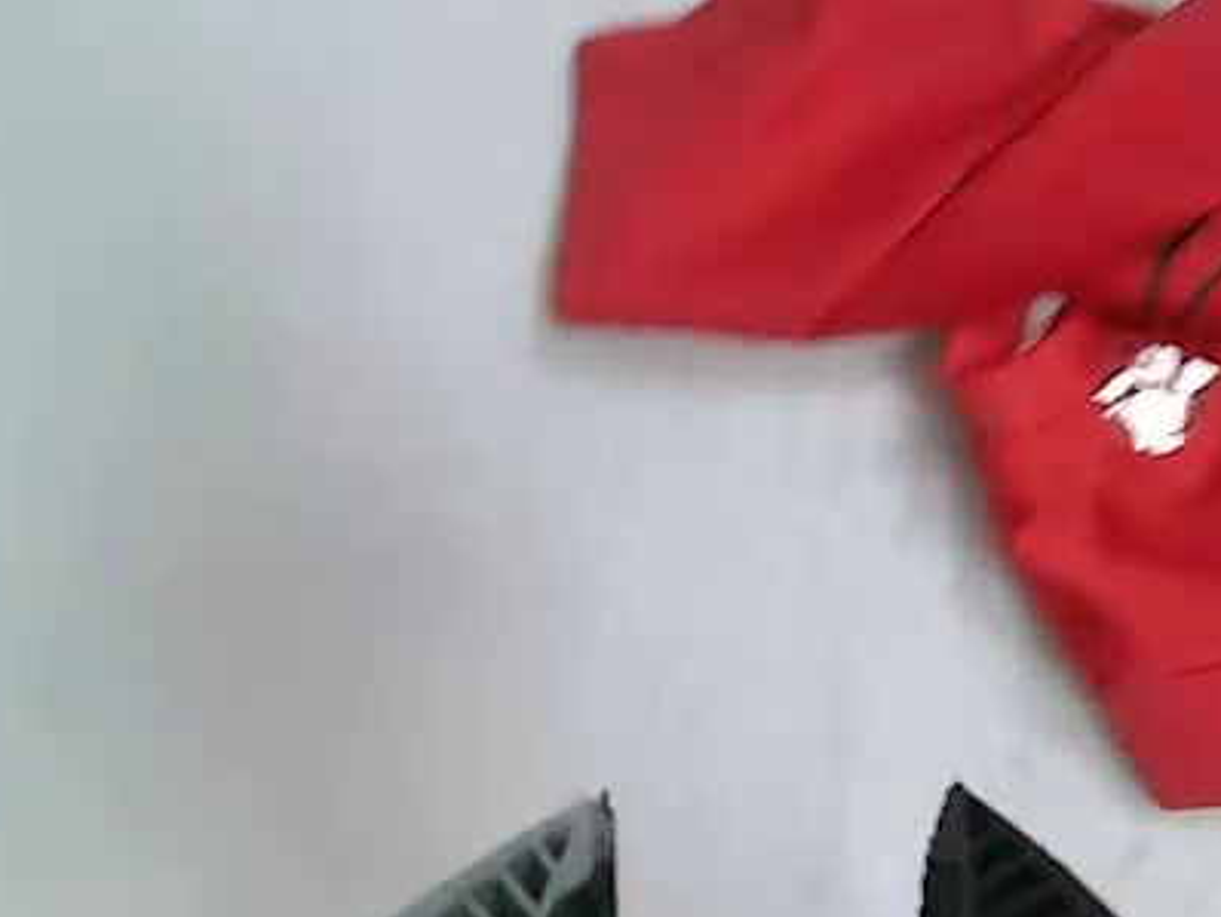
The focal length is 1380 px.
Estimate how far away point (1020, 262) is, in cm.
27.0
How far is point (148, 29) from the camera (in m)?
0.360
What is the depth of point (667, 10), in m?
0.318
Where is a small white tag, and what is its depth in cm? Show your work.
Pixel: (1145, 400)
Edges: (1126, 430), (1197, 358)
Size in pixels = √((1197 − 1126)² + (430 − 358)²) = 101 px
Real size ≈ 1.9 cm
Depth = focal length × real size ÷ size in pixels = 1380 × 1.9 ÷ 101 = 26.0 cm
